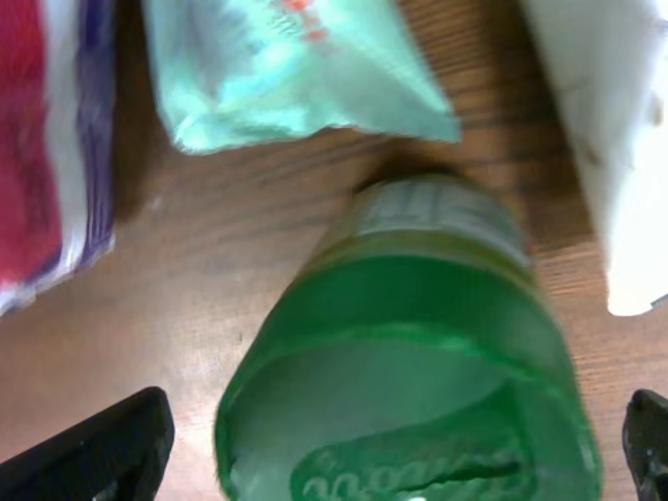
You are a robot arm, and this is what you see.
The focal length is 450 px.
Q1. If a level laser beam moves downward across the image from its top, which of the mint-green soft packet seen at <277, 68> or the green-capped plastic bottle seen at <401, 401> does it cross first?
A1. The mint-green soft packet.

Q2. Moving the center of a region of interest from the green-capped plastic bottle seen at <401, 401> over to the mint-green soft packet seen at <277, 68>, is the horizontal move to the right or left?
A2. Left.

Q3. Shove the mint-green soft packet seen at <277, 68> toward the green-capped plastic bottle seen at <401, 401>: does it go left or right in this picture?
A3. Right.

